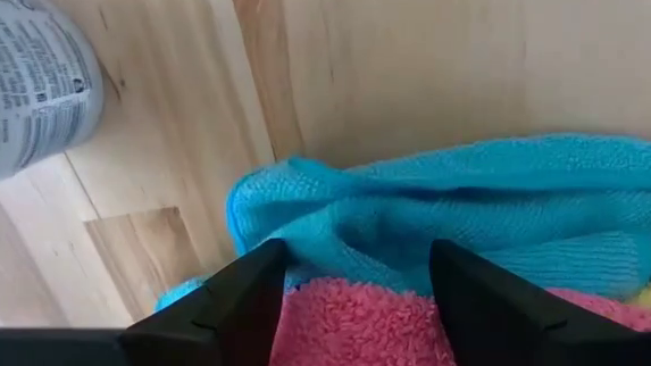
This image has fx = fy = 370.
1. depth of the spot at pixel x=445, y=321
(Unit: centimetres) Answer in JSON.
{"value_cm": 9.3}
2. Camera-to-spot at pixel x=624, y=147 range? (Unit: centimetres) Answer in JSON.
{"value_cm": 11.3}
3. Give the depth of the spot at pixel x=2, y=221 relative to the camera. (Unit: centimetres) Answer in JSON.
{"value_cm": 15.4}
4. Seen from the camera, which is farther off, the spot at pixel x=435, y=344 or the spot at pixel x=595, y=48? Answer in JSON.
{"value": "spot at pixel x=595, y=48"}
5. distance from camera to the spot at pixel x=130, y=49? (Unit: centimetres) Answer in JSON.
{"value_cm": 12.6}
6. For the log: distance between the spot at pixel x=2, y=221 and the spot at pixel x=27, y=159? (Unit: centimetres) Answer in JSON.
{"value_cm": 6.8}
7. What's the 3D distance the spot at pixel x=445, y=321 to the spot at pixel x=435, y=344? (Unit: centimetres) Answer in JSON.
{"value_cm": 0.7}
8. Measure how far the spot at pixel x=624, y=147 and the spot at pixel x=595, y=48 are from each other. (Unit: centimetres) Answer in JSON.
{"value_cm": 3.2}
